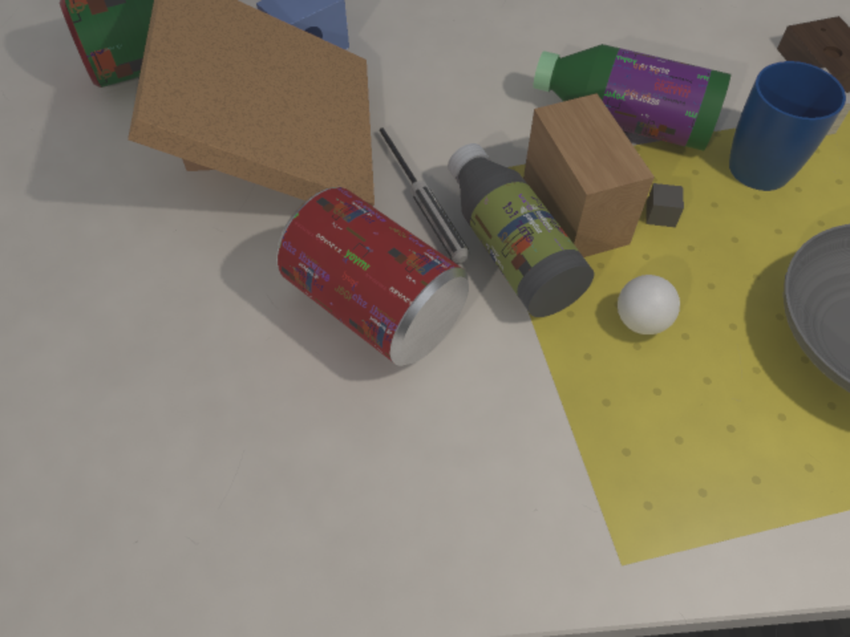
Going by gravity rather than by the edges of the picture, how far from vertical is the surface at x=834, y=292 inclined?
62°
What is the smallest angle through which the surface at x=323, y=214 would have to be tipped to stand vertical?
84°
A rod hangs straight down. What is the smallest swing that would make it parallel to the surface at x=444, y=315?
0°
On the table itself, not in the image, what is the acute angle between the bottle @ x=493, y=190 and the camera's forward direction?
26°
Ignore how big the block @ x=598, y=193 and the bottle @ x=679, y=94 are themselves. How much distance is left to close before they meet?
1.2 inches
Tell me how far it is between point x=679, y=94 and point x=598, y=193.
5.5 inches
